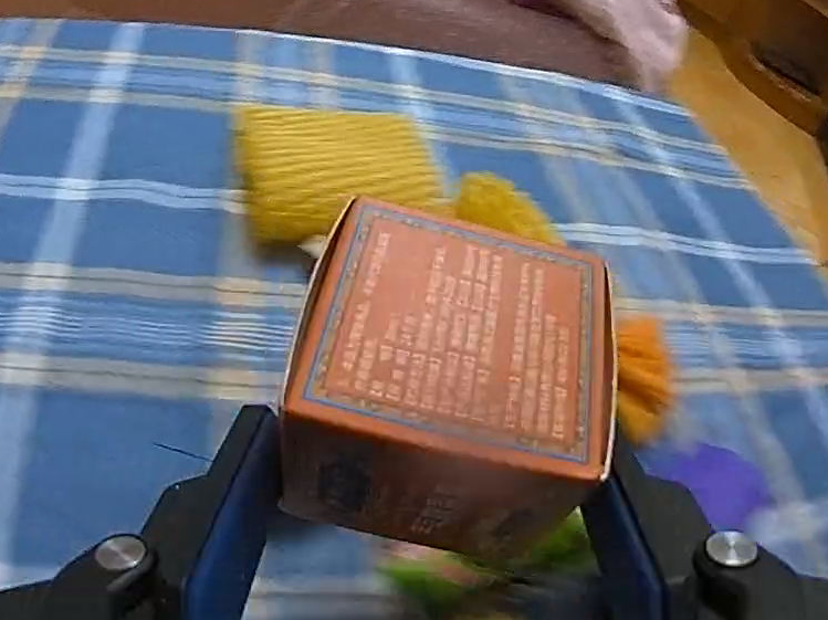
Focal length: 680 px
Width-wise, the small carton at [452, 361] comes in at 0.048 m.
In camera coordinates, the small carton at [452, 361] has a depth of 0.097 m.
